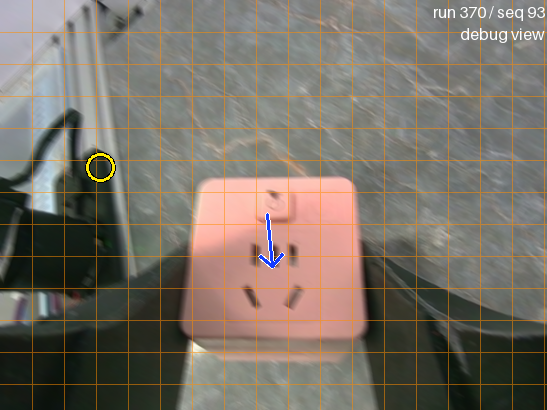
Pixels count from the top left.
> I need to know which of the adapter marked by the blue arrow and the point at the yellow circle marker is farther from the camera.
point at the yellow circle marker
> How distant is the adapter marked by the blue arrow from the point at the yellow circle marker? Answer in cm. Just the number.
27.0
